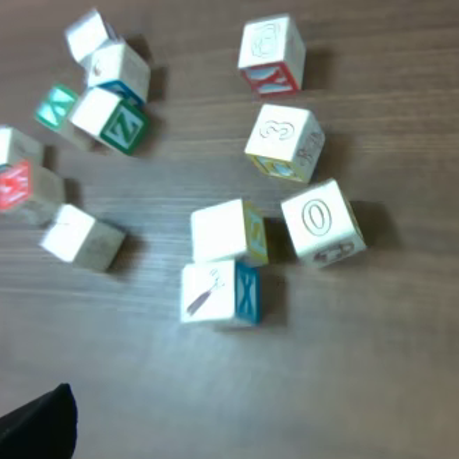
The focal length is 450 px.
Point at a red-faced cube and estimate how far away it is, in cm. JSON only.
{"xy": [31, 194], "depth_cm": 30.8}
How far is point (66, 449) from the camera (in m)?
0.091
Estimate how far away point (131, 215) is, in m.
0.303
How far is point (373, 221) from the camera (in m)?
0.241
